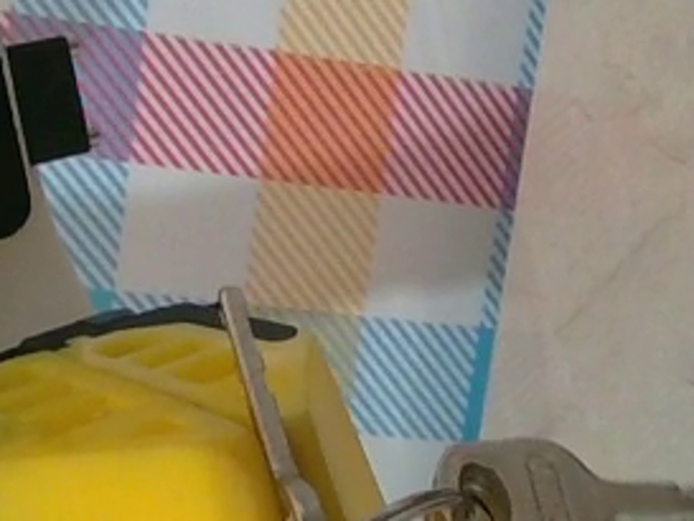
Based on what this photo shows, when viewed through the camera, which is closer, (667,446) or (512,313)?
(667,446)

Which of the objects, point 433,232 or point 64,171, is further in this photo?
point 433,232

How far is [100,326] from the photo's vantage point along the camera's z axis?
0.526 feet

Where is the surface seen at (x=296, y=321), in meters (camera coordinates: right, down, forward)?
(-0.036, 0.043, 0.705)

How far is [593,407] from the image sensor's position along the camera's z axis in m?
0.521

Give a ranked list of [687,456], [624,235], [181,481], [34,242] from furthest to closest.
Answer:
[624,235], [687,456], [34,242], [181,481]

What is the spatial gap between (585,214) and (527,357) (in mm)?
104

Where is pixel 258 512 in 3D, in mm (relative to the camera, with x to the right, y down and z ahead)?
(-9, 24, 97)

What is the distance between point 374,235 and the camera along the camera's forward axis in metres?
0.706

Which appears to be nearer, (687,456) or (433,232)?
(687,456)

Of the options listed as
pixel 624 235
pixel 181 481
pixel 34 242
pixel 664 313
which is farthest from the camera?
pixel 624 235

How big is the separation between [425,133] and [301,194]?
98mm

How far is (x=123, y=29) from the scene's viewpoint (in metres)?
0.648

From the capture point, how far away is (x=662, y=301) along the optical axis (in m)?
0.468

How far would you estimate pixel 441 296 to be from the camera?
72.4cm

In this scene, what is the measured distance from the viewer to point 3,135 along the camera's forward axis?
16.6 centimetres

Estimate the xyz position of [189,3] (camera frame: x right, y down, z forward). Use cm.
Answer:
(-10.5, -17.0, 65.5)

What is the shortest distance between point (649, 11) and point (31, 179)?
41.0 cm

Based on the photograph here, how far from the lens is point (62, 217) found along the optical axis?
66.1 cm

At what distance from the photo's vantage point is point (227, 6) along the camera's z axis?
66.0 centimetres

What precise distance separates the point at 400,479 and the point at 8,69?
608 mm

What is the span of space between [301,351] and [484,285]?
61.3 centimetres

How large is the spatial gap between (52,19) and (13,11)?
0.96 inches
